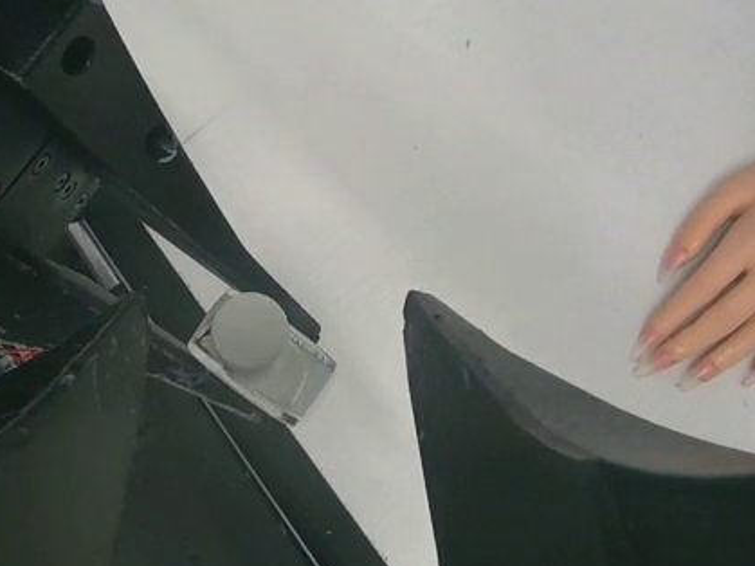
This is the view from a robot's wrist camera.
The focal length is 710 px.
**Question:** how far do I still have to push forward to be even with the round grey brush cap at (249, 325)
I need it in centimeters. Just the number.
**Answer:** 1.2

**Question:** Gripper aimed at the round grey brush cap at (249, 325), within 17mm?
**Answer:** nope

